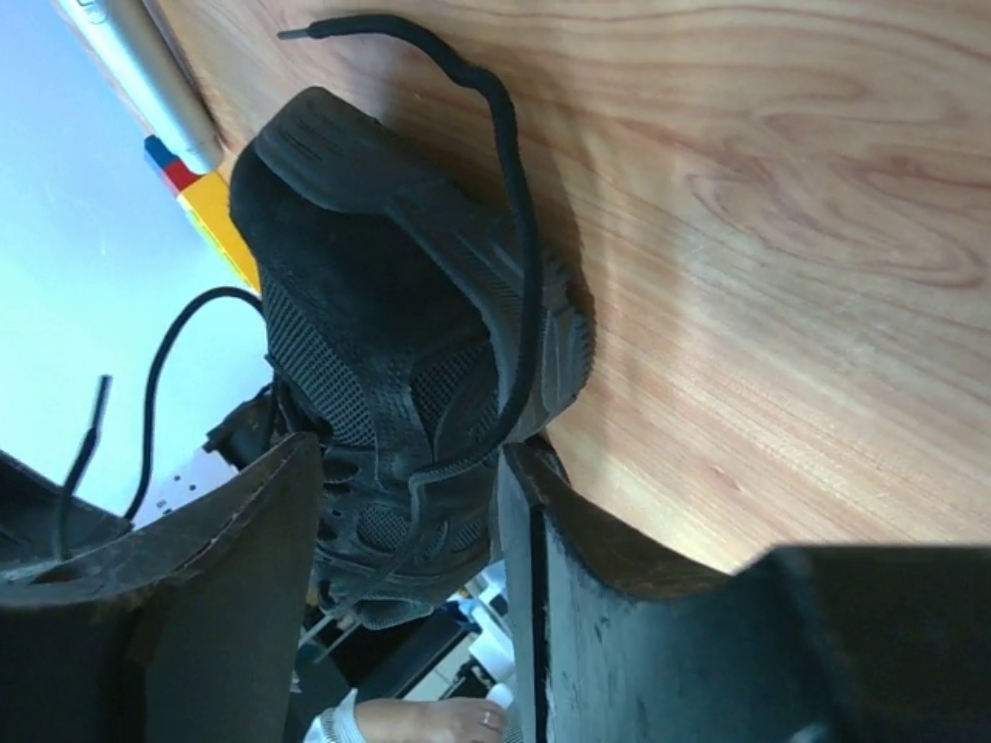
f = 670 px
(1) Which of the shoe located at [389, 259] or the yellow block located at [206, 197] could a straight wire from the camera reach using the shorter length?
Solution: the shoe
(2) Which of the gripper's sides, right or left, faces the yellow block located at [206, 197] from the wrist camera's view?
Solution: left
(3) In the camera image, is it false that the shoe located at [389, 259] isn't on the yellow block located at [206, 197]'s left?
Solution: no
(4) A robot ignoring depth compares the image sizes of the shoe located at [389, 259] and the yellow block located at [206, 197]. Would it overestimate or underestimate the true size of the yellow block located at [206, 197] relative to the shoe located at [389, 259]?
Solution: underestimate
